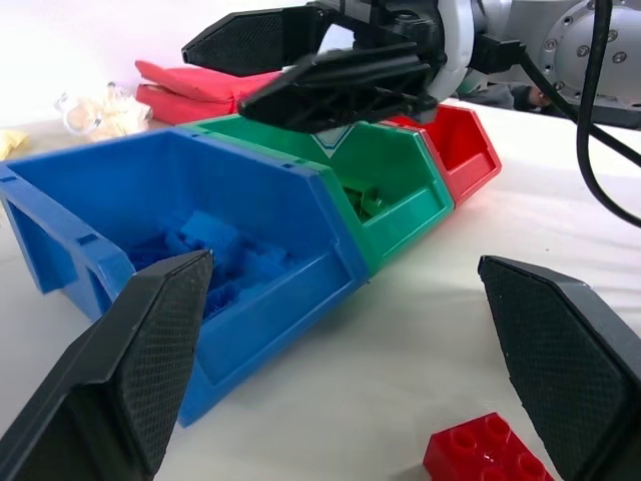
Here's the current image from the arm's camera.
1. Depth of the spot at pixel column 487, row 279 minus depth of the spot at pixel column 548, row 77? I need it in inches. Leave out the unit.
-4.3
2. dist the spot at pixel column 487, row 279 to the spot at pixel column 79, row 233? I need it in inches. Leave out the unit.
6.1
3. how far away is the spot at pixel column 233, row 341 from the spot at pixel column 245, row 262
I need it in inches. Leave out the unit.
3.4
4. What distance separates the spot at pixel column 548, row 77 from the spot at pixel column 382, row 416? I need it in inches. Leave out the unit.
7.7
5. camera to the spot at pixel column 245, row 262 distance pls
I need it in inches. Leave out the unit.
9.6
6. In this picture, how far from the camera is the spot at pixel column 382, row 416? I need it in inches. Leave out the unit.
7.0
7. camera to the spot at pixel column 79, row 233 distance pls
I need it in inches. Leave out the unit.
6.4
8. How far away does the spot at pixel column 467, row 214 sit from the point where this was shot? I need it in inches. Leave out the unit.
14.0
